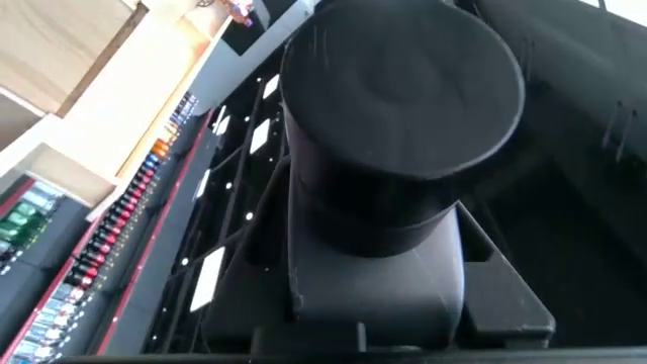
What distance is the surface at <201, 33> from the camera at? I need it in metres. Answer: The depth is 1.422 metres.
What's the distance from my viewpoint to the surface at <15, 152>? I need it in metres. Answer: Roughly 0.526 metres.
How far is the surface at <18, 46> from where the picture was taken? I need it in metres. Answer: I'd estimate 0.571 metres.
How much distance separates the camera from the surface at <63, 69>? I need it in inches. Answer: It's roughly 23.6 inches from the lens.
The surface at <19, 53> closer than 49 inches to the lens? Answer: yes
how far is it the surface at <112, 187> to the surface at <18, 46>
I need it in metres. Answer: Roughly 0.333 metres.
